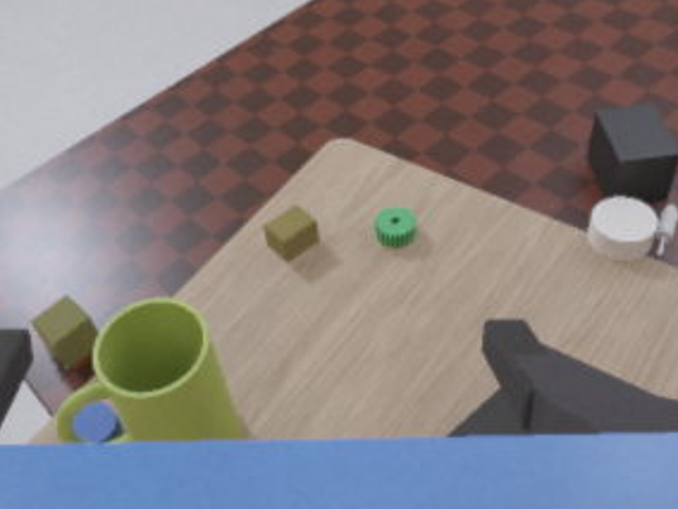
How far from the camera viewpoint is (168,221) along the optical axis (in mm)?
636

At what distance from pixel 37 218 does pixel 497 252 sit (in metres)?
0.376

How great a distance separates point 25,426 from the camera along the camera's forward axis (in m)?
1.605

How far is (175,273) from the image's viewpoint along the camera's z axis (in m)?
0.599

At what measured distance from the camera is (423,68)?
2.416 ft

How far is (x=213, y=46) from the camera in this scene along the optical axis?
95.99 inches

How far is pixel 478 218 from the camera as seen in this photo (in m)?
0.611

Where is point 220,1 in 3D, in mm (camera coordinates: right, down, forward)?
(-397, -851, 2607)

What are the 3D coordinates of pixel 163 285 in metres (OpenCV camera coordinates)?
(-0.133, 0.024, 0.592)

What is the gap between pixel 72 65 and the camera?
2.443 m

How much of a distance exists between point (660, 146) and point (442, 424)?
251mm

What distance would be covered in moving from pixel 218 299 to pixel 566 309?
242 mm

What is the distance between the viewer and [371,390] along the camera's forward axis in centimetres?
52.2
